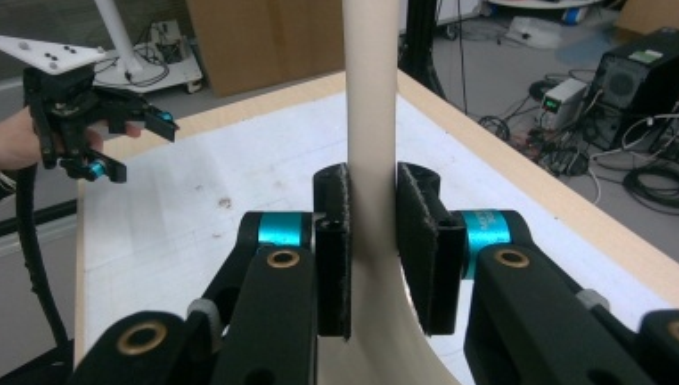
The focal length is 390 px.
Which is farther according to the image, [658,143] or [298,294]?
[658,143]

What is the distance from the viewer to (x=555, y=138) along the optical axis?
1.588 m

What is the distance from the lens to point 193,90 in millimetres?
1998

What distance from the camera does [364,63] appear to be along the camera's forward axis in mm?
93

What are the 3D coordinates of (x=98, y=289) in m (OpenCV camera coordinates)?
(-0.257, 0.104, 0.409)

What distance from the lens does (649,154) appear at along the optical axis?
149.1 centimetres

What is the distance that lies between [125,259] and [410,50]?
1343mm

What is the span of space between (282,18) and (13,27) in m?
1.497

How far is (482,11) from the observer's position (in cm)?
263.5

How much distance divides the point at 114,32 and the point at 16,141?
6.198ft

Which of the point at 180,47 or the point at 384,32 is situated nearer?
the point at 384,32

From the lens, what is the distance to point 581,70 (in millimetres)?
2075

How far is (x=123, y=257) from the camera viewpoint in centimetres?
43.9

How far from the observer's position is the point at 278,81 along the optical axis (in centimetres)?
209.0

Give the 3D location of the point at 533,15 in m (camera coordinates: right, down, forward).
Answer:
(1.318, -1.206, 2.606)

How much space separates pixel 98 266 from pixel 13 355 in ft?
3.192

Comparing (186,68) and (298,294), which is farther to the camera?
(186,68)
